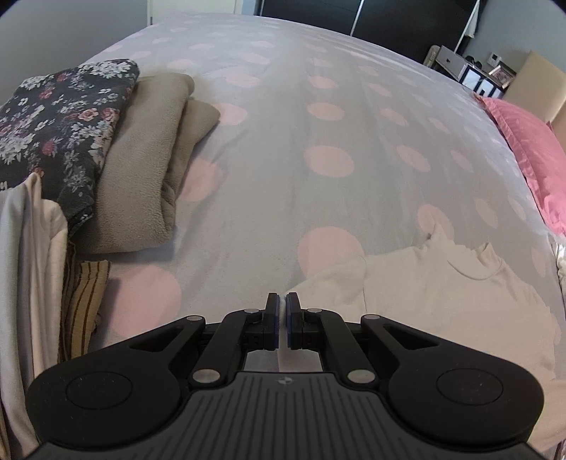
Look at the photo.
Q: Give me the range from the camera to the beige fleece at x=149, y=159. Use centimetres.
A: 20.4 cm
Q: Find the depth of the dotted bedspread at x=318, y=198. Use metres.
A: 0.314 m
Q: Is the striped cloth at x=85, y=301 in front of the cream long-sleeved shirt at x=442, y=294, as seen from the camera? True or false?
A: true
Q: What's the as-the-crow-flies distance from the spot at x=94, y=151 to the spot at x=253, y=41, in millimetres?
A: 706 mm
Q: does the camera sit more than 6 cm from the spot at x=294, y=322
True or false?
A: true
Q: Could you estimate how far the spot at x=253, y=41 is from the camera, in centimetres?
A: 65.0 cm
